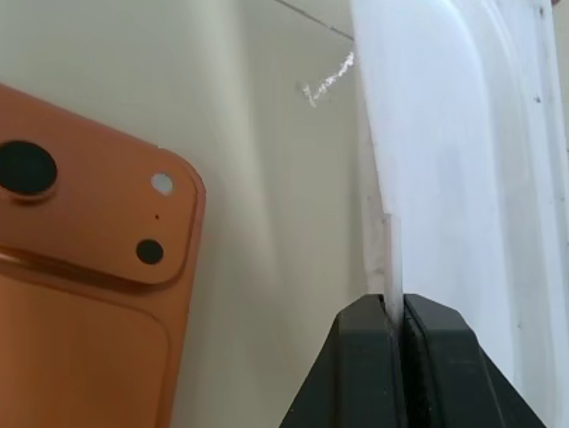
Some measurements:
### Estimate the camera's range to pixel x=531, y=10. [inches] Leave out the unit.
6.7

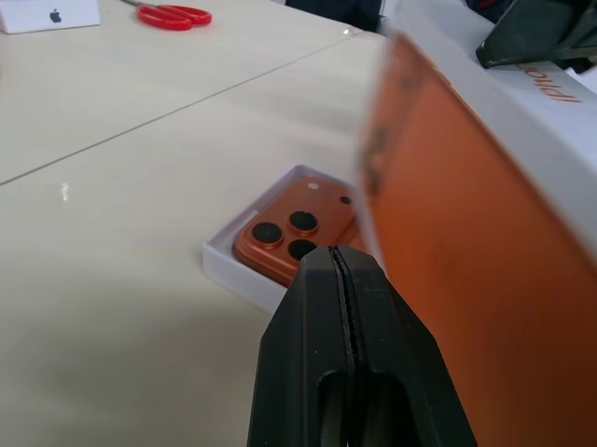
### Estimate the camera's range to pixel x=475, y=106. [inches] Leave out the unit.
4.4

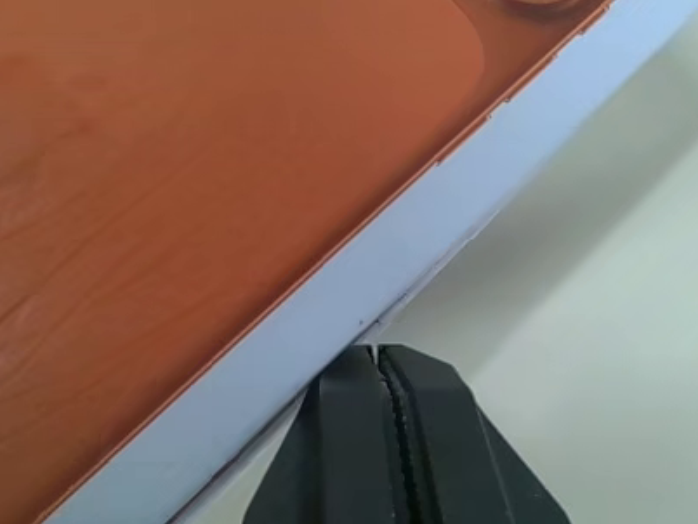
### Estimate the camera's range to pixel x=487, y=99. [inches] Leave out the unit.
3.9

